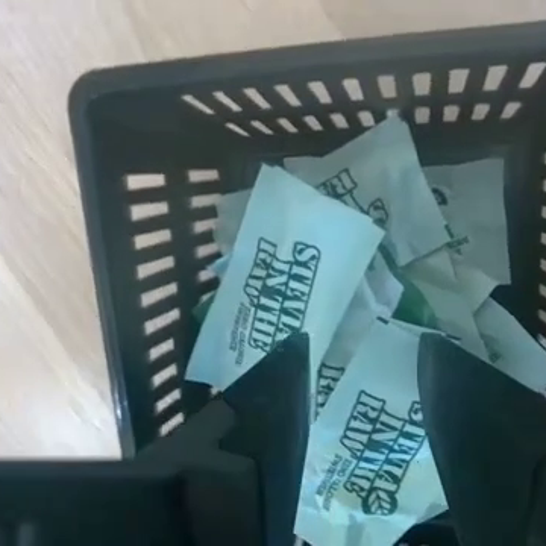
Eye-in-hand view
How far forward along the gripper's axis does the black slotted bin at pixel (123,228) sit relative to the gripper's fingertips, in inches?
Still 0.4 inches.
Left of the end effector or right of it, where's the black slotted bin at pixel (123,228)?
Left, that's it.
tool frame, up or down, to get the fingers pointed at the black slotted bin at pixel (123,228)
The gripper should go up.
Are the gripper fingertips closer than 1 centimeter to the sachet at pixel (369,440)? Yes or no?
no
